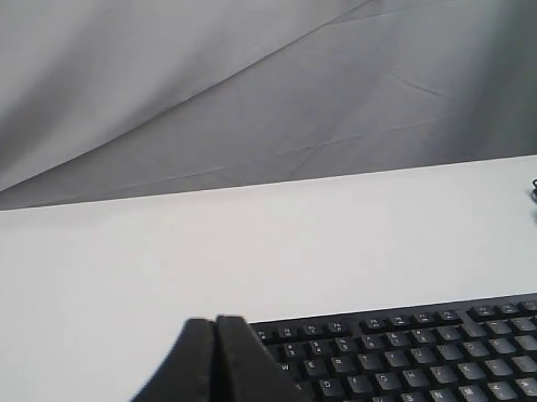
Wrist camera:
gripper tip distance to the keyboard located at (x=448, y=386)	27cm.
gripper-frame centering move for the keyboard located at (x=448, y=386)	Right: 15cm, down: 14cm.
